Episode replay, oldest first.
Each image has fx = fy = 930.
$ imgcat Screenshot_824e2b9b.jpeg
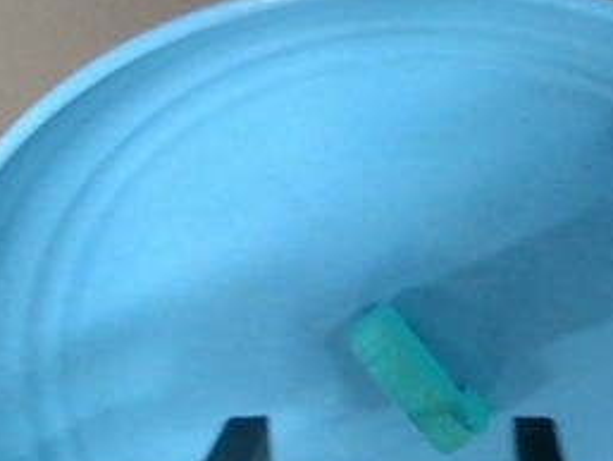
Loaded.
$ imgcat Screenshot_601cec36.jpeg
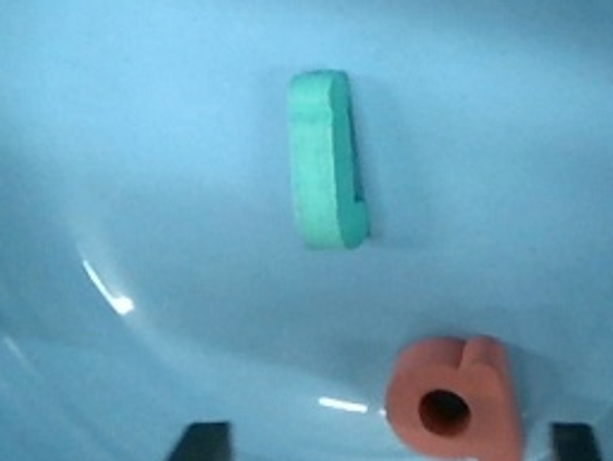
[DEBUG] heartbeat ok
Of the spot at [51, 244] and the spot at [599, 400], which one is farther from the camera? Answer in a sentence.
The spot at [51, 244] is farther.
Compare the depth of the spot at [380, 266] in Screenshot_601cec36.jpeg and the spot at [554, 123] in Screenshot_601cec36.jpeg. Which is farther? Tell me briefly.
Looks like the spot at [380, 266] in Screenshot_601cec36.jpeg.
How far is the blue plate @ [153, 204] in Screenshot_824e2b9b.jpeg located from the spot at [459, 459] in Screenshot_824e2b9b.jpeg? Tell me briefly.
Roughly 8.3 centimeters.
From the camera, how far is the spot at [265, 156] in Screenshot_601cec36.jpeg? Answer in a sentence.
It's roughly 18.0 centimeters from the lens.
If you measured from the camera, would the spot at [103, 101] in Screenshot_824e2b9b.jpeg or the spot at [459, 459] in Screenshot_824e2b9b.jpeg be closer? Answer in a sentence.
The spot at [103, 101] in Screenshot_824e2b9b.jpeg is closest.
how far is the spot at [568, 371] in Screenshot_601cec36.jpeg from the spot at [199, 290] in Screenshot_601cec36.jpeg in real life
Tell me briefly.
Somewhere around 7.8 centimeters.
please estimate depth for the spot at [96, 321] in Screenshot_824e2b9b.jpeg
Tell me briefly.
Roughly 19.6 centimeters.
